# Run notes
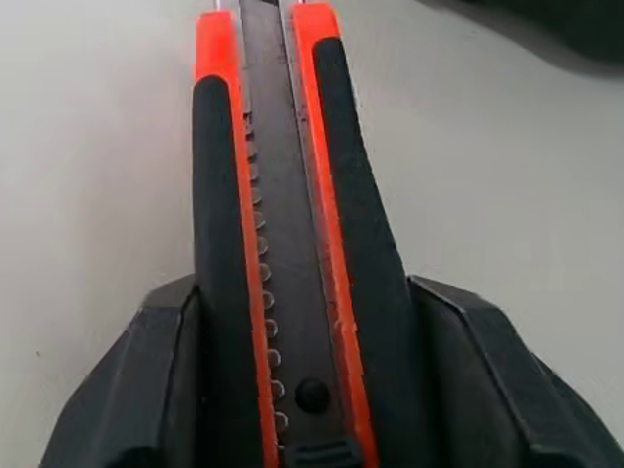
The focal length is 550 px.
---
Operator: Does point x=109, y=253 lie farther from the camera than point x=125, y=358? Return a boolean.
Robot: true
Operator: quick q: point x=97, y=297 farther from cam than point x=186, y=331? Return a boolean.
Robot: true
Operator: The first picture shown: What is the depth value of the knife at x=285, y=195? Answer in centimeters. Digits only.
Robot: 9.7
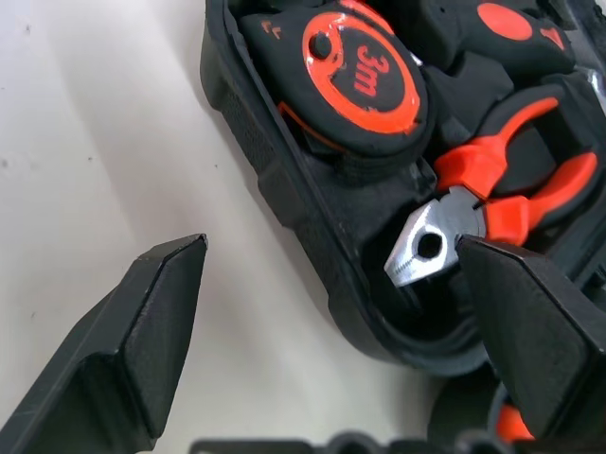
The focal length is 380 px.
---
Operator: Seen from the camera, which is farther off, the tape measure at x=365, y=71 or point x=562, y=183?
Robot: point x=562, y=183
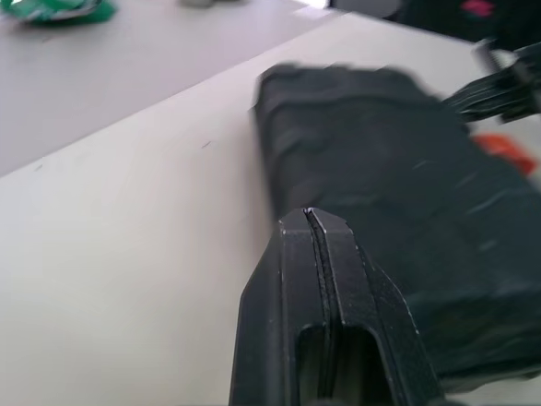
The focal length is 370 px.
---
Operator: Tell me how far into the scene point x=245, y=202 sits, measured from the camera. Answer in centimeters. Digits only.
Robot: 23.5
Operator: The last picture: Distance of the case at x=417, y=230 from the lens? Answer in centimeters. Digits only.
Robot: 14.9
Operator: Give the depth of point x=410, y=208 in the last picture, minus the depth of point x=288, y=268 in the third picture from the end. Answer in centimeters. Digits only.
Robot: 7.0
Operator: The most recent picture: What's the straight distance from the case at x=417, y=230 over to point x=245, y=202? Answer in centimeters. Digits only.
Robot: 11.6
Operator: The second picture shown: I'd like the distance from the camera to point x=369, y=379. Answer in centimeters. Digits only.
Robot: 13.4
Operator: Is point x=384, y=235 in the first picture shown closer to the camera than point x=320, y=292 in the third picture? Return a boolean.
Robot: false
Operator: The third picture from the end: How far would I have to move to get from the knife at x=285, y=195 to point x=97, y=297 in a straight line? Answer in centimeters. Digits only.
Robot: 3.8
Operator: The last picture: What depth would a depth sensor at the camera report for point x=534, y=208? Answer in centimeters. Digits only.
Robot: 16.5
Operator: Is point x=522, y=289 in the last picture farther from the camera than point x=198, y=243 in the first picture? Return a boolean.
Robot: true
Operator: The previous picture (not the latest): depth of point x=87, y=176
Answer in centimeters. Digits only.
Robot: 11.6
